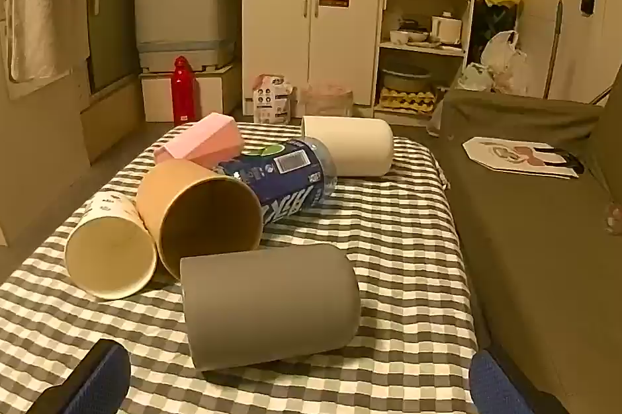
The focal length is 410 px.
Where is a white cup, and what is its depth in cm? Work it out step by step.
Location: (349, 145)
Edges: (347, 116), (347, 177)
Size in the image = 177 - 116 = 61 px
Physical size ≈ 7.0 cm
Depth = focal length · physical size / size in the image = 410 · 7.0 / 61 = 47.0 cm
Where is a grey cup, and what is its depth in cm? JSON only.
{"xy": [269, 305], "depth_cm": 22.1}
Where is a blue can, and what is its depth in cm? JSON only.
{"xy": [289, 180], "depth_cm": 36.3}
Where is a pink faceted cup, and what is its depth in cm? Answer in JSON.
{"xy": [203, 140], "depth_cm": 44.2}
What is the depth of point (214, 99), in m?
2.023
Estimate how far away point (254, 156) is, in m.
0.369
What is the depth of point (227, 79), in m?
2.028
